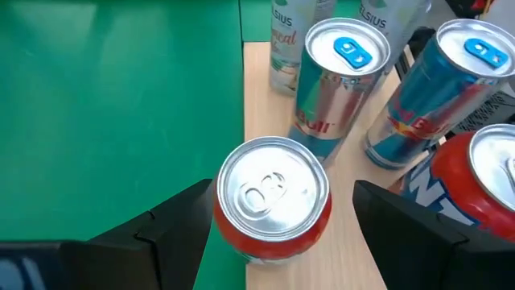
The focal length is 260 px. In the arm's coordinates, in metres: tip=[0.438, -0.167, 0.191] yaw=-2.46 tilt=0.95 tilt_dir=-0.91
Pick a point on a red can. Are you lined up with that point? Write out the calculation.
Red can: at (272, 197)
Spot straight below the gripper: (279, 208)
Offset right in the image ≈ -0.004 m
Offset up in the image ≈ 0.005 m
Image right, in the arm's axes = (cos(yaw), sin(yaw)) = (cos(-2.46), sin(-2.46)) = (-0.777, -0.630)
Image up, in the arm's axes = (-sin(yaw), cos(yaw)) = (0.630, -0.777)
Move = offset right × image right + offset up × image up = -0.004 × (-0.777, -0.630) + 0.005 × (0.630, -0.777) = (0.006, -0.001) m
Goal = tip + move = (0.438, -0.167) + (0.006, -0.001) = (0.444, -0.168) m
Distance to move = √(0.006² + (-0.001)²) = 0.006 m
Lined up (within 0.02 m)? 0.006 < 0.02, so yes
